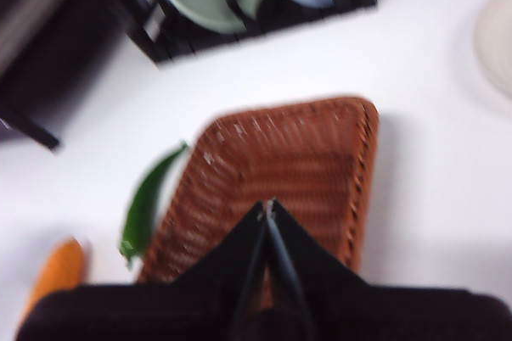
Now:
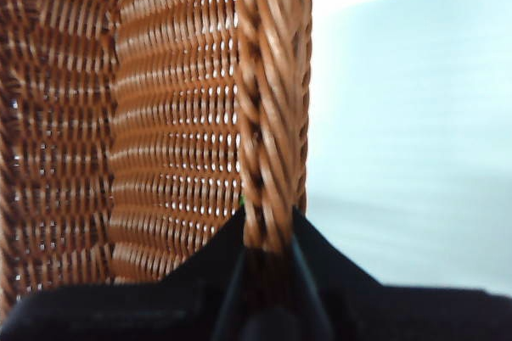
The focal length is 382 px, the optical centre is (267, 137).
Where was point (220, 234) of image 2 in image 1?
on the gripper
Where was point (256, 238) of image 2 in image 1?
moved
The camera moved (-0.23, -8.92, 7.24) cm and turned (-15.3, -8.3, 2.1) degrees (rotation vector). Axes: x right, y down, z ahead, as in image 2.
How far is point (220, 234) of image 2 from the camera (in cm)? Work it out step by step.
Same point in image 1: it moves with the camera, so can't triangulate
Depth by eye: about 10.3 cm
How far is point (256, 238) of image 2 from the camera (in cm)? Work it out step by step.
Same point in image 1: it moved, so can't triangulate
Depth by eye: about 10.4 cm
